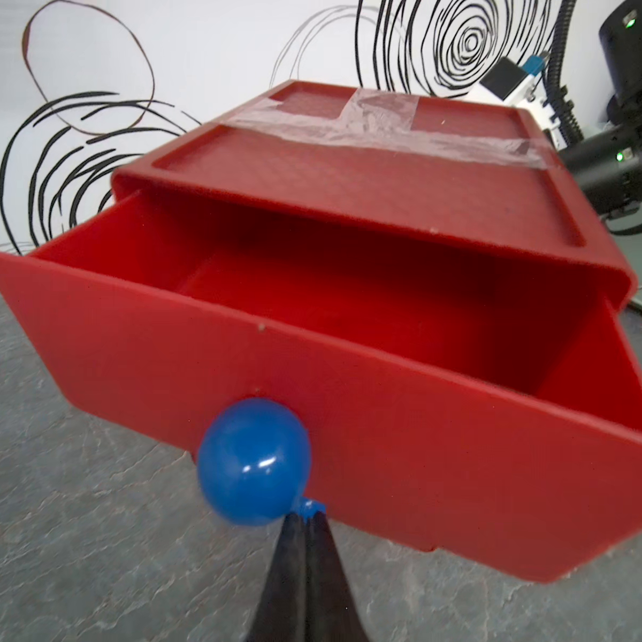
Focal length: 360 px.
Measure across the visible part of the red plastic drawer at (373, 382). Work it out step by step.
Physical size ≈ 21.4 cm
Endpoints: (222, 116), (474, 560)
Apparent size = √((474 − 222)² + (560 − 116)²) = 511 px
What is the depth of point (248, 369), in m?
0.10
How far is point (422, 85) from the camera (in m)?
0.51
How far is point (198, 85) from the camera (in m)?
0.43
